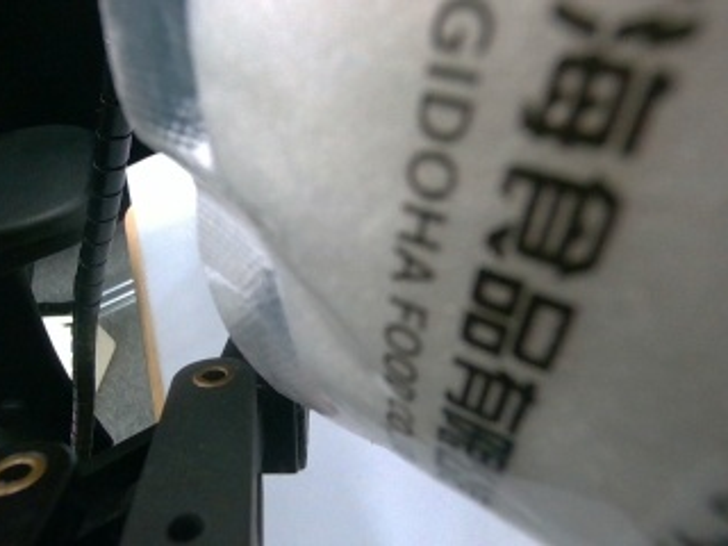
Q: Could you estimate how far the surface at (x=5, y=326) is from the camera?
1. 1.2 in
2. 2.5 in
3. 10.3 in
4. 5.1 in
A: 3
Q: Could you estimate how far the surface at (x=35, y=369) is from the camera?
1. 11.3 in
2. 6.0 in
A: 1
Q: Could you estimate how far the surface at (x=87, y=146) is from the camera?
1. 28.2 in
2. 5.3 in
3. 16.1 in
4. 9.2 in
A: 4
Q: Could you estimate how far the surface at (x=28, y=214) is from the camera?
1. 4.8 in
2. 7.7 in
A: 2
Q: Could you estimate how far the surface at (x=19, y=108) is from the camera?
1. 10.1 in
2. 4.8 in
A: 1
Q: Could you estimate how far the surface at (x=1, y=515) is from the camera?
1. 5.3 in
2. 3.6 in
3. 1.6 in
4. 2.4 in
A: 4
